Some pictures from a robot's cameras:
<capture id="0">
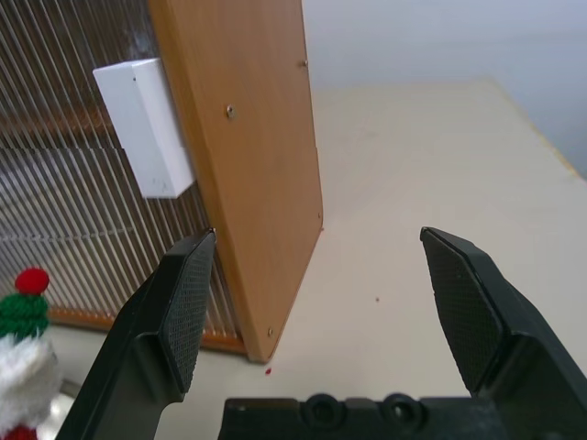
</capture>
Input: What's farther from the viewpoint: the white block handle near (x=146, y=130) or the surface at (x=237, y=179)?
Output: surface at (x=237, y=179)
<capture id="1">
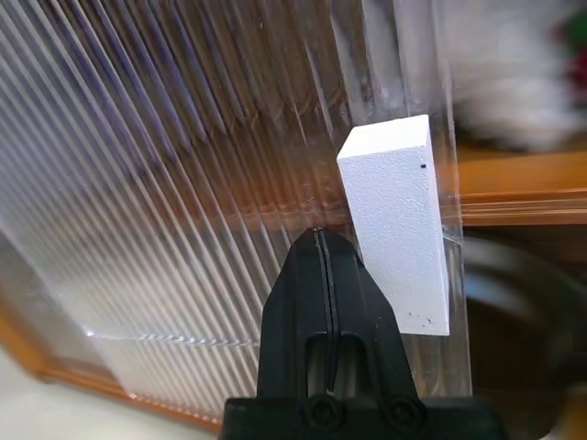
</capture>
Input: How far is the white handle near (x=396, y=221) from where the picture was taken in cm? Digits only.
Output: 8.1
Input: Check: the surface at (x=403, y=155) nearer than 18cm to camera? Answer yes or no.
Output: Yes
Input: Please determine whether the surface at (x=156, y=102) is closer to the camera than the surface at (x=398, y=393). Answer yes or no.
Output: No
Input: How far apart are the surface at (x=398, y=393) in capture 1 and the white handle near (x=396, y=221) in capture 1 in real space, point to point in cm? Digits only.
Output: 3.5
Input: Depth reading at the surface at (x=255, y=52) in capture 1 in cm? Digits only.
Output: 10.0
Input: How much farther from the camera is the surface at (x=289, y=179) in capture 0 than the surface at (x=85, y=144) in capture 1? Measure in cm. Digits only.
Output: 7.9
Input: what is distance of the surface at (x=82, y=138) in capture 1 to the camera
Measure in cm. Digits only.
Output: 16.4
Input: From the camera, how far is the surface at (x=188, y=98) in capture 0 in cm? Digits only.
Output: 13.5
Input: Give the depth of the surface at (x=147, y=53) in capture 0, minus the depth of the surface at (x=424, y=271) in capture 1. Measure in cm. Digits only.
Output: 4.9
